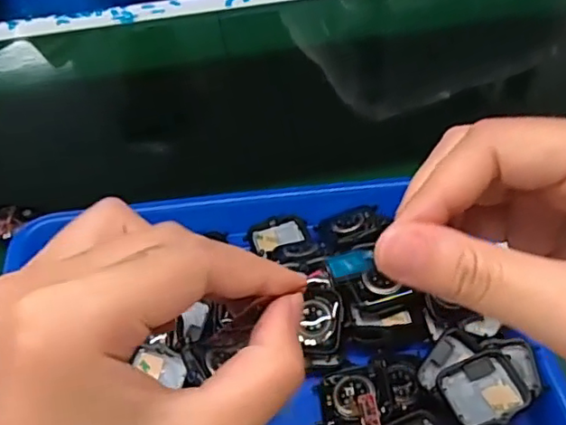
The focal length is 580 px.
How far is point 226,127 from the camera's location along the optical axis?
116.5 cm

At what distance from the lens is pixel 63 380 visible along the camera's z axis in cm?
12.6

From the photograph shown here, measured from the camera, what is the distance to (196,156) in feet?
3.895

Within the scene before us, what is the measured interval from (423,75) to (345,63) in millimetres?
118

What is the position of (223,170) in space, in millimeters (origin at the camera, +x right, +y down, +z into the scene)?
(-123, -85, 1202)

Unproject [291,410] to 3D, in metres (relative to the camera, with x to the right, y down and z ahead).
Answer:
(0.005, 0.114, 0.332)

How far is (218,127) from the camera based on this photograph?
1.172 metres

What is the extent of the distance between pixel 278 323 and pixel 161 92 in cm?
102.9

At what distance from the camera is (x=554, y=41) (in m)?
0.845

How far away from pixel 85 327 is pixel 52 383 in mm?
14

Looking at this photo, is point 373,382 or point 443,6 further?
point 443,6

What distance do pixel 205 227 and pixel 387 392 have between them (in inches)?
6.93

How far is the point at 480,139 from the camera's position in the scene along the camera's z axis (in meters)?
0.165

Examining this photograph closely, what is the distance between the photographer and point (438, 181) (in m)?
0.166

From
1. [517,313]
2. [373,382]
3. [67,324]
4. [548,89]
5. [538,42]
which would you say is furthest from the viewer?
[548,89]

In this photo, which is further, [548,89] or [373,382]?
[548,89]

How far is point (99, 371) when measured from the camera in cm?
12.9

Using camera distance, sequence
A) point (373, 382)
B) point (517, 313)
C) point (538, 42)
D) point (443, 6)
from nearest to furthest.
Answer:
point (517, 313) → point (373, 382) → point (443, 6) → point (538, 42)

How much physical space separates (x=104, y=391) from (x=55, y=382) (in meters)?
0.011

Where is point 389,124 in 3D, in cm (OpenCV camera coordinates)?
(26.2, -21.5, 145.0)

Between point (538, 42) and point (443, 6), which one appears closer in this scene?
point (443, 6)

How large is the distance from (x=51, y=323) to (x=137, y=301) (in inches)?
0.77

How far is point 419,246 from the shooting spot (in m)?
0.161
